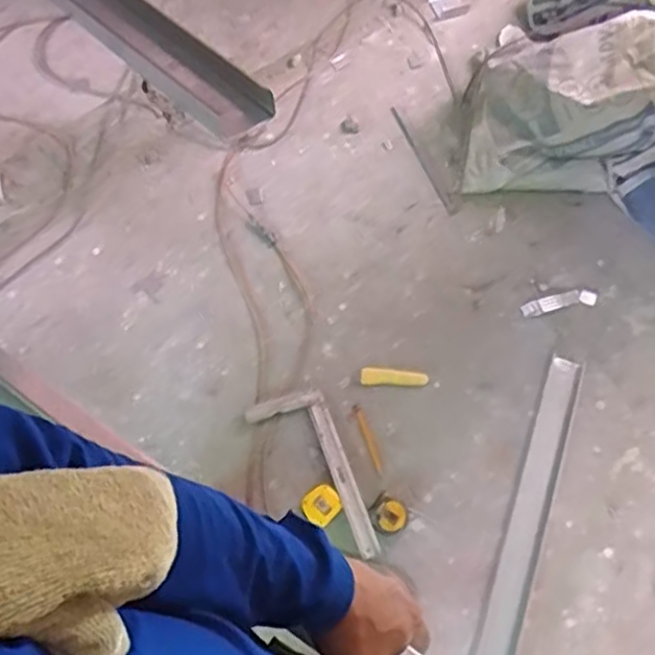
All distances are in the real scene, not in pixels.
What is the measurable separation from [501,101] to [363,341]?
1.947 ft

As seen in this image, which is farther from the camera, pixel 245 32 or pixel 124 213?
pixel 245 32

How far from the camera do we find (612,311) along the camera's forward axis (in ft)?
4.81

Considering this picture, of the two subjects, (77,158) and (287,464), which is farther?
(77,158)

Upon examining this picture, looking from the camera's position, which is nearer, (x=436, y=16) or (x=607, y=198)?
(x=607, y=198)

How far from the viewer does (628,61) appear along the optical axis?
4.673 ft

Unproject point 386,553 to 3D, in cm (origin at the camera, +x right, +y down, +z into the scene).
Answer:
(10.7, 40.9, 126.9)

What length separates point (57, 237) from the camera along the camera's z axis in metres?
1.46

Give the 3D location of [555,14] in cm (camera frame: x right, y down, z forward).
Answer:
(56.0, -77.0, 172.3)

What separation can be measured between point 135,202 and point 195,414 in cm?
48.0

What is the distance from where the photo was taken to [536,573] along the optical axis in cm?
126.0

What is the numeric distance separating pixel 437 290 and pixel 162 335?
1.887 feet

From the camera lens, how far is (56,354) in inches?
54.97

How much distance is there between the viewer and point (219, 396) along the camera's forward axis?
136.5 cm

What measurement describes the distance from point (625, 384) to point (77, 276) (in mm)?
1136

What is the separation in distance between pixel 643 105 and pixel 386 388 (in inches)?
29.53

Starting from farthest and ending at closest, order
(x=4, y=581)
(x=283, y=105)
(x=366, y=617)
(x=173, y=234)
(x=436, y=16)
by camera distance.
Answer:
(x=436, y=16) > (x=283, y=105) > (x=173, y=234) > (x=366, y=617) > (x=4, y=581)

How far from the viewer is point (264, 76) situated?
1660 mm

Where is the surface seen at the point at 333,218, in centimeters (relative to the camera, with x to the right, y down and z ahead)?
(1.3, -23.9, 153.7)

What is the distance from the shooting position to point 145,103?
1607 mm

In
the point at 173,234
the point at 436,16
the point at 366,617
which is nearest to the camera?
the point at 366,617

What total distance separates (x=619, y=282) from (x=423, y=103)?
613 millimetres

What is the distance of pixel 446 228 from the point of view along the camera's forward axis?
1.53 m
